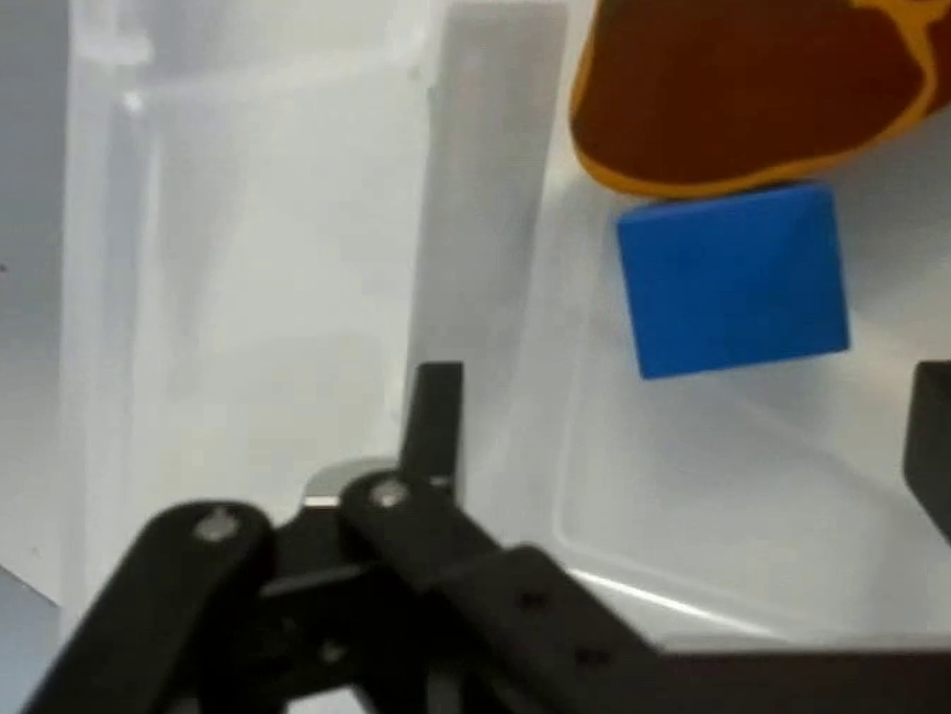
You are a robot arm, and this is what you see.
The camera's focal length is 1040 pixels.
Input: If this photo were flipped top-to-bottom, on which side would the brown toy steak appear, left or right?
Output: Right.
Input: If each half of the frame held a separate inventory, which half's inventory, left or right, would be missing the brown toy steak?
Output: Left.
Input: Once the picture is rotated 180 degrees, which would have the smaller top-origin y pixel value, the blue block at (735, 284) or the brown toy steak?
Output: The blue block.
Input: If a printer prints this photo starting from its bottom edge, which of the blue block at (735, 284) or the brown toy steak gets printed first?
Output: The blue block.
